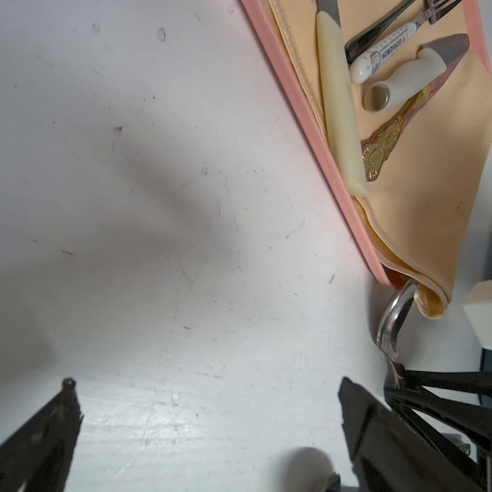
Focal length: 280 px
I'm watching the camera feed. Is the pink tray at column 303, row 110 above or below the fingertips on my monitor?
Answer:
above
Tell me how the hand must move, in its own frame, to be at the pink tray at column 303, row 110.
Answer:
5.4 centimetres to the right, 7.9 centimetres up, 11.2 centimetres forward
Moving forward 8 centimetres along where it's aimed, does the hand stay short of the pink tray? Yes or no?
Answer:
yes
